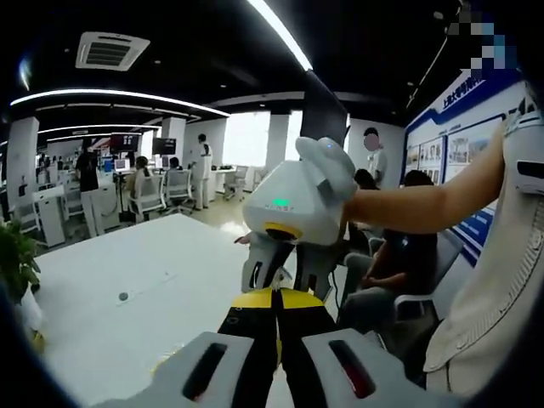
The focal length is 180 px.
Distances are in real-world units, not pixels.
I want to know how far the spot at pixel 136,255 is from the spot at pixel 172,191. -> roughly 8.8 ft
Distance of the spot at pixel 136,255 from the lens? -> roughly 2.0 ft
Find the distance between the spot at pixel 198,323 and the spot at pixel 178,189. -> roughly 10.3 ft
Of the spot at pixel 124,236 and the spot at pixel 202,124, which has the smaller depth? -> the spot at pixel 124,236
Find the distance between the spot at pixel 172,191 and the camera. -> roughly 9.6 ft
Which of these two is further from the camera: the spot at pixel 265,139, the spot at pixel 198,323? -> the spot at pixel 265,139
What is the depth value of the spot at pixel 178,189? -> roughly 9.9 ft
